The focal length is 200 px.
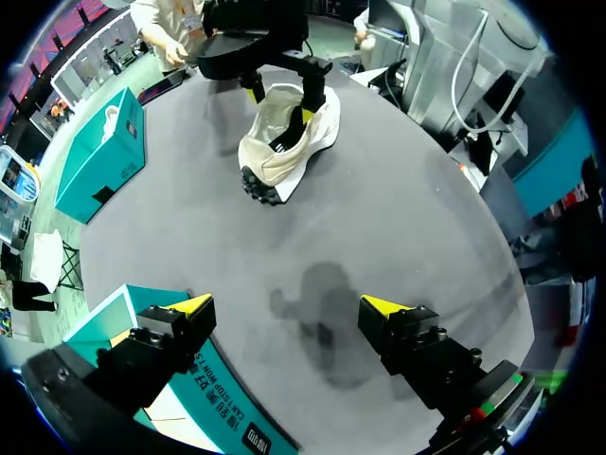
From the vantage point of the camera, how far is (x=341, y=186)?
33.7cm

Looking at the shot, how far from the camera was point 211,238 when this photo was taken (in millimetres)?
319

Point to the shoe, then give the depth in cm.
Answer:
[278, 156], 26.2 cm

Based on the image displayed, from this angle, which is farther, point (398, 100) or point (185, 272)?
point (398, 100)

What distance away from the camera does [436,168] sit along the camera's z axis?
34.3 cm

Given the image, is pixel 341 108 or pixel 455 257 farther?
pixel 341 108

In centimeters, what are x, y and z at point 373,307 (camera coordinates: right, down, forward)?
(4.0, 4.2, 9.3)

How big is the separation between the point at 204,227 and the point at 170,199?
0.114 metres

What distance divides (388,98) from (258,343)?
39.81 inches

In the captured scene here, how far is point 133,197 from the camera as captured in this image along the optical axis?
363 millimetres

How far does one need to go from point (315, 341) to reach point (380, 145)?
380mm

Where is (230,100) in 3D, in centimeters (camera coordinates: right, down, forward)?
(-17.8, -33.9, 44.2)

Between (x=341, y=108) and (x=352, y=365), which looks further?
(x=341, y=108)

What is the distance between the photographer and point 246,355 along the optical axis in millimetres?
256

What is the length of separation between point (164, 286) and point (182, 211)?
0.478 ft

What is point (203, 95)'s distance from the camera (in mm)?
471

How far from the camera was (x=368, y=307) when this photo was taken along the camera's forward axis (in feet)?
0.318

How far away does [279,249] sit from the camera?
0.308 metres
